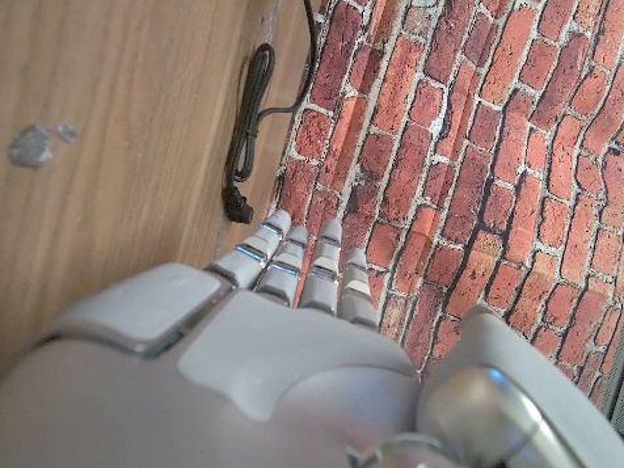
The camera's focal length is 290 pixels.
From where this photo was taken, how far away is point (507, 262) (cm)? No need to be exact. 58
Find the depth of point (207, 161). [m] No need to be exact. 0.25
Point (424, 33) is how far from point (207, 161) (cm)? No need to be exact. 56
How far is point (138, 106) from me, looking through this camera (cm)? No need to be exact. 15
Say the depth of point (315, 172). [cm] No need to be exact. 60
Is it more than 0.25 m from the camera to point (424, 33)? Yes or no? Yes
